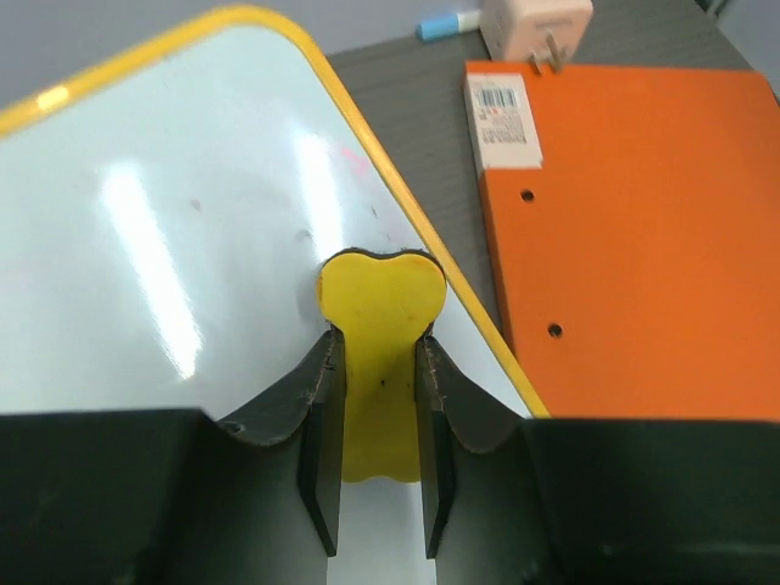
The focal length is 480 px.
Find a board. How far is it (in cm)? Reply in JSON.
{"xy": [159, 256], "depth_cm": 14.7}
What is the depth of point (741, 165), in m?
0.32
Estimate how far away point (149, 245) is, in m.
0.15
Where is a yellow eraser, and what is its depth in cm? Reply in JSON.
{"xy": [380, 366], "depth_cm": 13.9}
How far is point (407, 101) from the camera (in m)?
0.35
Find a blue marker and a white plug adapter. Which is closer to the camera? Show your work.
Blue marker: at (445, 24), depth ≈ 36.6 cm
White plug adapter: at (530, 27), depth ≈ 31.5 cm
Depths: 31.5 < 36.6
Closer to the camera: white plug adapter
